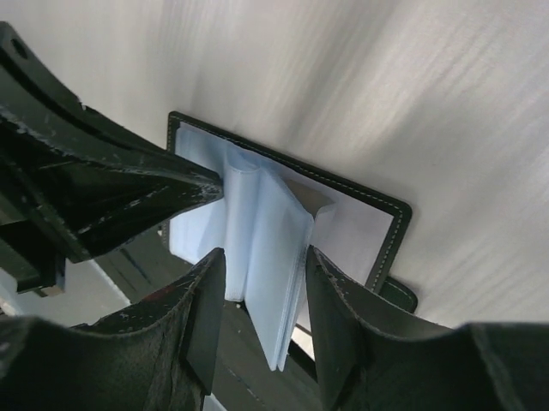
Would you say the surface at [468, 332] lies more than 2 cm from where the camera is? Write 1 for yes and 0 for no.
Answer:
1
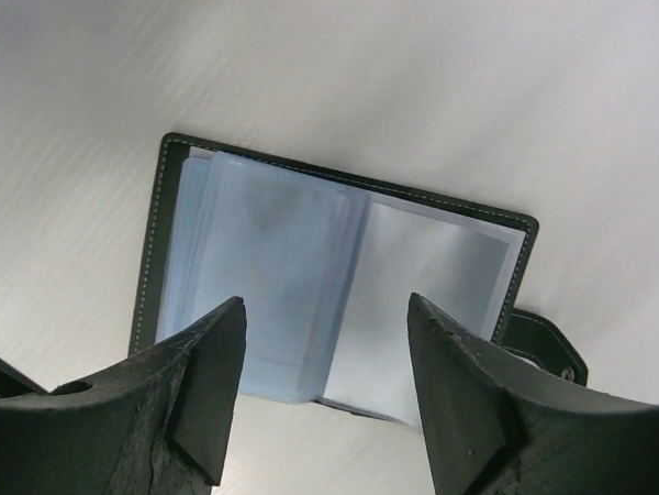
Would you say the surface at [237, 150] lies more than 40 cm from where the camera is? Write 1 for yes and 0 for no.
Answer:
0
